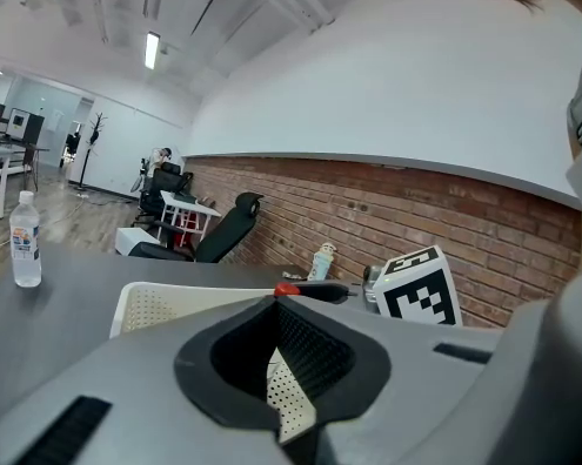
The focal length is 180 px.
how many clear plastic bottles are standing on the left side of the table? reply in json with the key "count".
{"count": 1}
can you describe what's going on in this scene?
a dark gripper is held over a grey table with a cream-coloured perforated basket on it, and a clear bottle stands off to the left. there's also a cube with a black and white marker pattern near a brick wall. behind the table are office chairs, a white desk and a wood-look floor.
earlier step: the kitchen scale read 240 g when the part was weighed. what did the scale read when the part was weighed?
240 g
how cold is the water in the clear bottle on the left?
i can't tell its temperature from a photo.
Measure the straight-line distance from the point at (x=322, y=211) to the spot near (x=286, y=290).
Approximately 87.1 cm.
